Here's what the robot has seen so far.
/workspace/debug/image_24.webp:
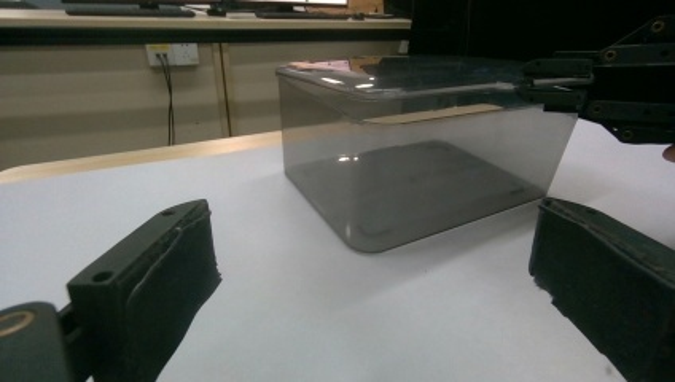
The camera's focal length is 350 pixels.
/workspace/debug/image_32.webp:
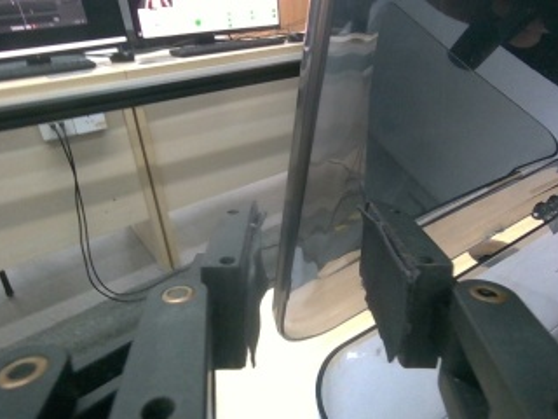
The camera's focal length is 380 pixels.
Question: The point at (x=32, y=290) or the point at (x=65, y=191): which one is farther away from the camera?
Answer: Looks like the point at (x=32, y=290).

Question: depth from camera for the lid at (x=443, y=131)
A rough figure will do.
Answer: Roughly 17 centimeters from the viewpoint.

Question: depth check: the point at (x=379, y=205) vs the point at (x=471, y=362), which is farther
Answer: the point at (x=379, y=205)

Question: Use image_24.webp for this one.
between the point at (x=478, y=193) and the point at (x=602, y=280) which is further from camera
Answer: My answer is the point at (x=478, y=193).

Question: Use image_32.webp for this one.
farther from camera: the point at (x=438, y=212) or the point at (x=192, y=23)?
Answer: The point at (x=192, y=23) is further.

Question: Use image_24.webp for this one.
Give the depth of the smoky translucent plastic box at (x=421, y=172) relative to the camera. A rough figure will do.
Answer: Roughly 23 centimeters from the viewpoint.

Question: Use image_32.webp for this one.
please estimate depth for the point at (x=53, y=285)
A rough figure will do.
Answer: Maybe 141 centimeters.

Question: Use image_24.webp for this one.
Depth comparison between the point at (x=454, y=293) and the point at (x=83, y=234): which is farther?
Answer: The point at (x=83, y=234) lies farther out.

